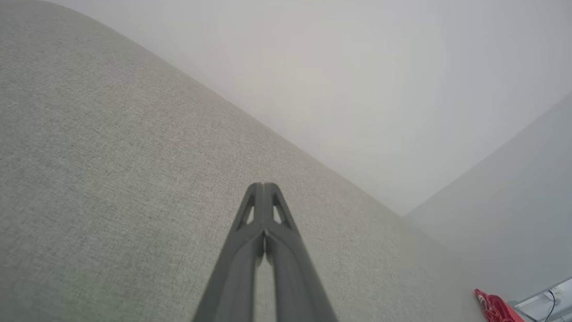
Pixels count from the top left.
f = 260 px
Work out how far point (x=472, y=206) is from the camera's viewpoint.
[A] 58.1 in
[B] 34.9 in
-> B
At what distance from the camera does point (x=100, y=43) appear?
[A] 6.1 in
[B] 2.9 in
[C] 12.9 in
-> C
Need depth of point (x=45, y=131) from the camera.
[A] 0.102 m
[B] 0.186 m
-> B
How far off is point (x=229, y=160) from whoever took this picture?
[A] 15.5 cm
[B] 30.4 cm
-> B
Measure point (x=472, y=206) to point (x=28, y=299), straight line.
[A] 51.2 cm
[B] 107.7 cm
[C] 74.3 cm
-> B
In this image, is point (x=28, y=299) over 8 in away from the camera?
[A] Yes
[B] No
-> B
